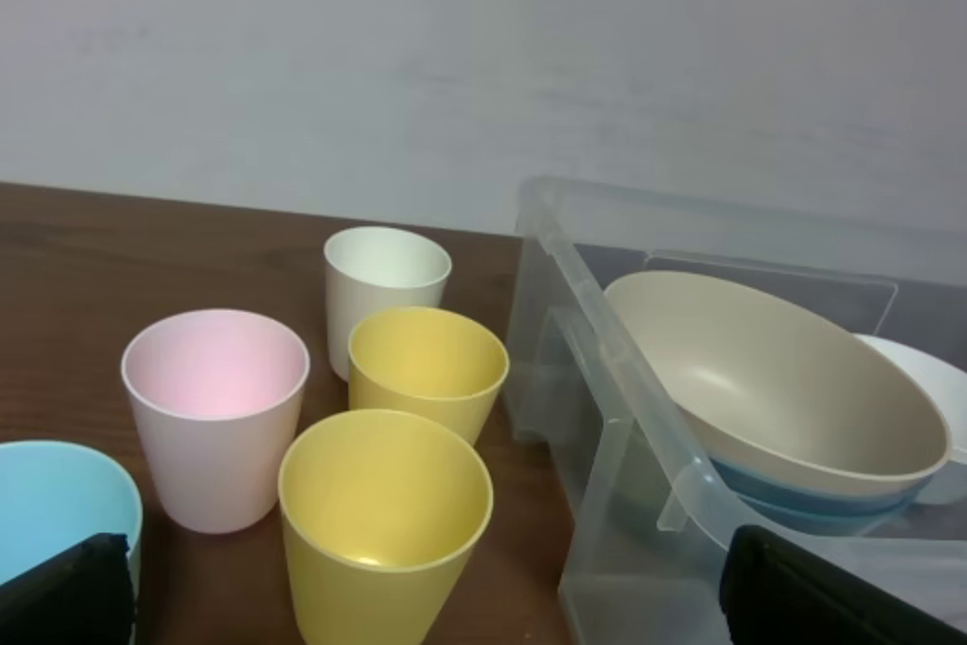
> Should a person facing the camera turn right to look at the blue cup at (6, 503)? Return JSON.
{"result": "yes"}
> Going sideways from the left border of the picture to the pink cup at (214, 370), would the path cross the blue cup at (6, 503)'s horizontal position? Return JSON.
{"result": "yes"}
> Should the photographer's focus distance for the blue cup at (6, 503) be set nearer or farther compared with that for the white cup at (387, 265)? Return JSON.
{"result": "nearer"}
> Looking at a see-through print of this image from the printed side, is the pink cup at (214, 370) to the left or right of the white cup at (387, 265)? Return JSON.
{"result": "left"}
